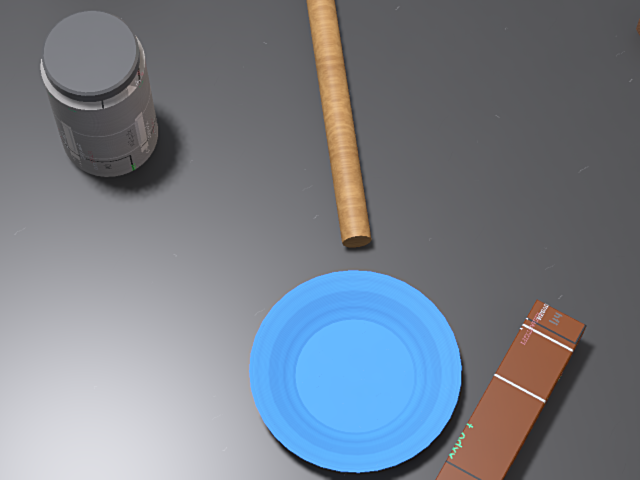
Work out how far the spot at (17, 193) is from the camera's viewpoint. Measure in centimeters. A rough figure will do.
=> The spot at (17, 193) sits about 149 centimeters away.
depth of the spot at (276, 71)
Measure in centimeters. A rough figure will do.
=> Roughly 153 centimeters.
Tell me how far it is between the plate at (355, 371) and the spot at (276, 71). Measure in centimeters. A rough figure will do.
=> I get 29 centimeters.
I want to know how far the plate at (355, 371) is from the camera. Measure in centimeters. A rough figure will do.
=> I'd estimate 142 centimeters.
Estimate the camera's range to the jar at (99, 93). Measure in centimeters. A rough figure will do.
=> The jar at (99, 93) sits about 136 centimeters away.
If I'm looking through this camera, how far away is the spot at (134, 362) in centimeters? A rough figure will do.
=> Roughly 143 centimeters.
